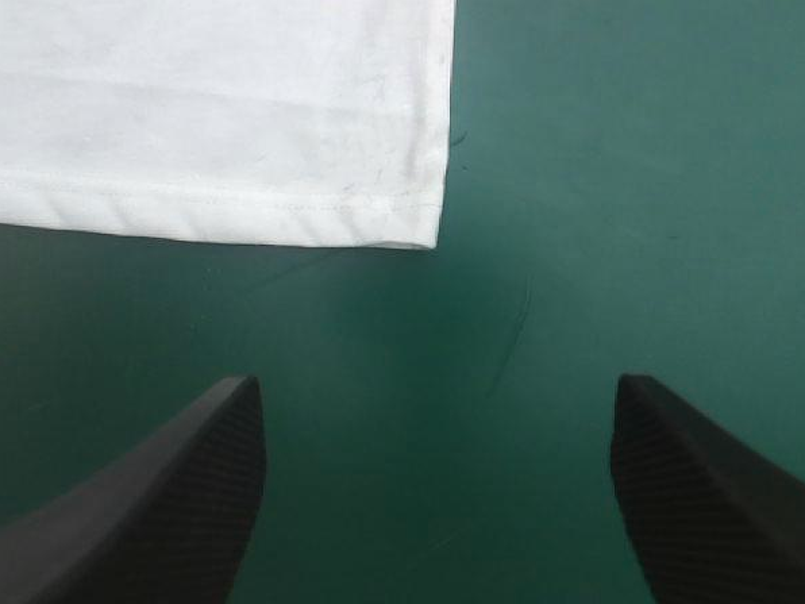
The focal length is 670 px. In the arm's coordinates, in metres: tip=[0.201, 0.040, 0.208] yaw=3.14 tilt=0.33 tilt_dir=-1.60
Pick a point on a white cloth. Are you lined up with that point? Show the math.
White cloth: at (199, 97)
Spot straight below the gripper: (427, 320)
Error right in the image ≈ -0.084 m
Error up in the image ≈ 0.081 m
Image right, in the arm's axes = (cos(yaw), sin(yaw)) = (cos(3.14), sin(3.14)) = (-1.000, 0.002)
Image up, in the arm's axes = (-sin(yaw), cos(yaw)) = (-0.002, -1.000)
Move = error right × image right + error up × image up = -0.084 × (-1.000, 0.002) + 0.081 × (-0.002, -1.000) = (0.084, -0.081) m
New position = tip + move = (0.201, 0.040) + (0.084, -0.081) = (0.285, -0.041) m
Length of the move = √(0.084² + (-0.081)²) = 0.117 m
Lined up (within 0.02 m)? 0.117 ≥ 0.02, so no
